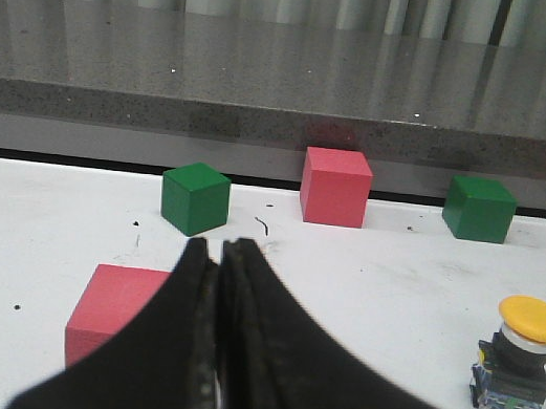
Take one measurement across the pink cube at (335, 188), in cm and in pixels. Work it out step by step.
Actual size ≈ 7.8 cm
Endpoints: (331, 223), (340, 150)
Apparent size = √((340 - 331)² + (223 - 150)²) = 74 px
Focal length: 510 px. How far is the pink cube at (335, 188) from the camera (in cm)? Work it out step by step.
Depth = focal length × actual size / apparent size = 510 × 7.8 / 74 = 53.8 cm
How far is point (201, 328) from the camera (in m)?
0.08
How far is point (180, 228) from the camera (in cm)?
48.4
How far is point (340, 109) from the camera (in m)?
0.57
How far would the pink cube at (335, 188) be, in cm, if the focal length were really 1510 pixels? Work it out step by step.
Depth = focal length × actual size / apparent size = 1510 × 7.8 / 74 = 159.2 cm
